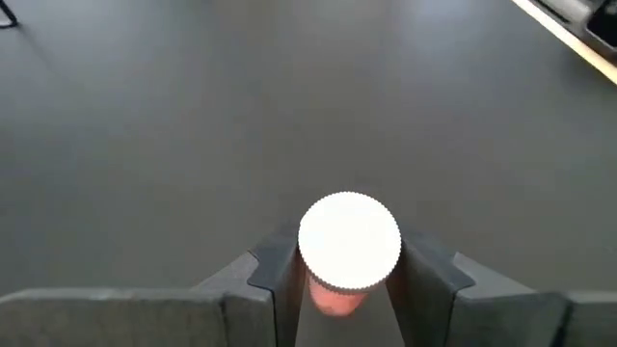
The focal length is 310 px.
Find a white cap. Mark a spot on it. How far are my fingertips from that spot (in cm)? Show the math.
Where the fingertips would meet: at (339, 231), depth ≈ 11.0 cm
White cap: at (350, 234), depth ≈ 8.9 cm
Forward = object depth − fingertip depth = 8.9 − 11.0 = -2.1 cm
Right of the fingertips ≈ 0.1 cm
Down from the fingertips ≈ -0.3 cm
Distance = √(forward² + right² + down²) = √((-2.1)² + 0.1² + (-0.3)²) = 2.1 cm
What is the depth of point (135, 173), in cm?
20.0
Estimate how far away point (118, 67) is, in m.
0.279
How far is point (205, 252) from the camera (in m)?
0.164
